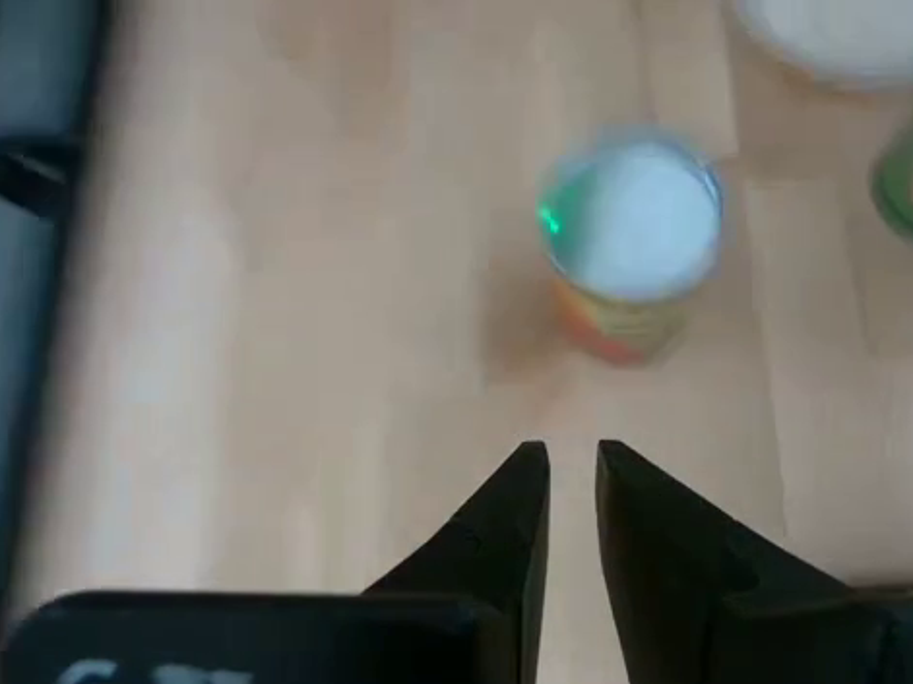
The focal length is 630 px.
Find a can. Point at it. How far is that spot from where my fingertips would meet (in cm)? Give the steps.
Where the fingertips would meet: pixel (567, 464), depth ≈ 11.0 cm
Can: pixel (630, 206), depth ≈ 22.1 cm
Forward = object depth − fingertip depth = 22.1 − 11.0 = 11.1 cm
Right of the fingertips ≈ 3.3 cm
Down from the fingertips ≈ -7.1 cm
Straight-line distance = √(forward² + right² + down²) = √(11.1² + 3.3² + (-7.1)²) = 13.6 cm
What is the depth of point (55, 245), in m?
0.364
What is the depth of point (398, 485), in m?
0.307
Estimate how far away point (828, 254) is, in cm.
30.7
